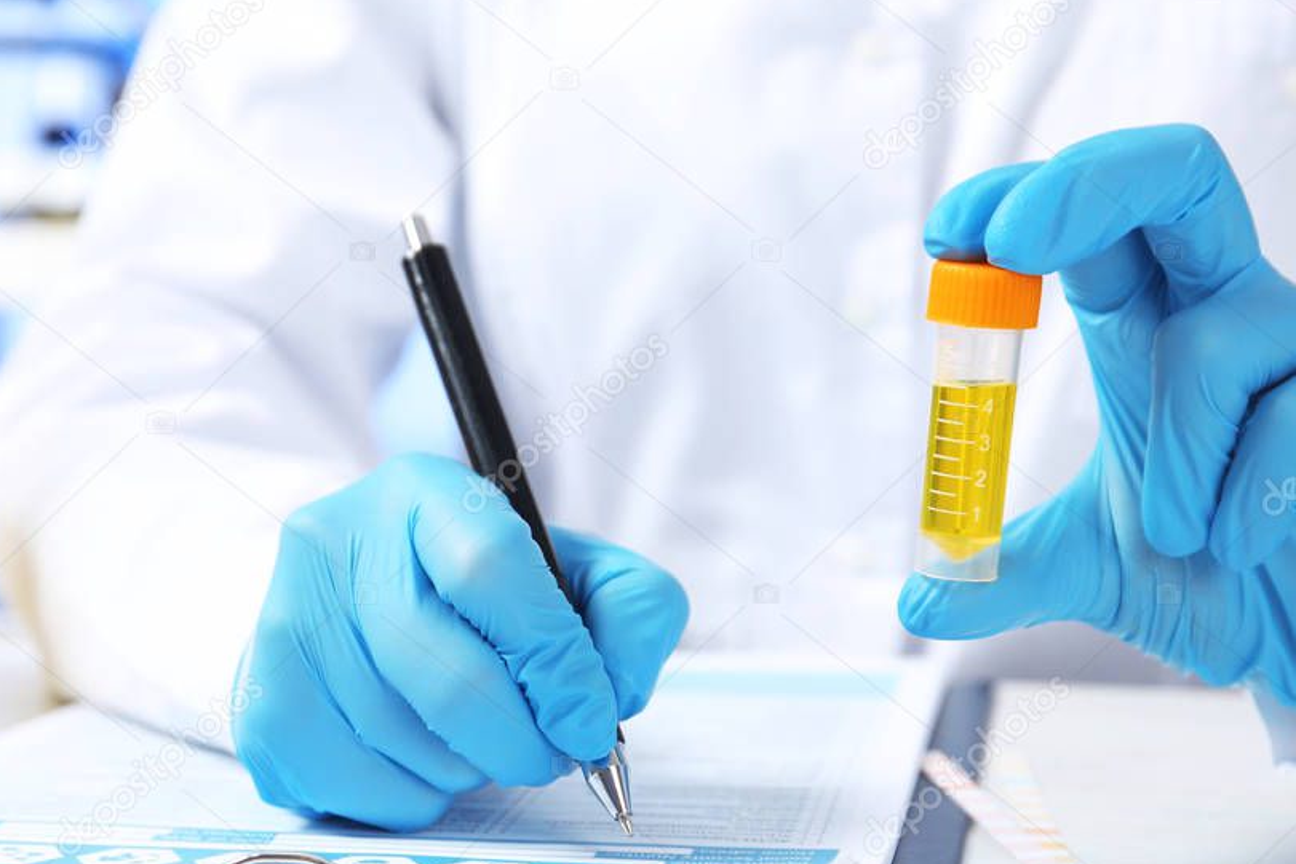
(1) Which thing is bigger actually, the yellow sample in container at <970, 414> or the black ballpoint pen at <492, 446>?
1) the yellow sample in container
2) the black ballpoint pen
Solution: 2
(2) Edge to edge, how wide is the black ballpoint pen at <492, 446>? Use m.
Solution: 0.010 meters.
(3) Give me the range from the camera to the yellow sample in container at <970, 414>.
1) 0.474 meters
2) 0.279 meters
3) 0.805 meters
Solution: 1
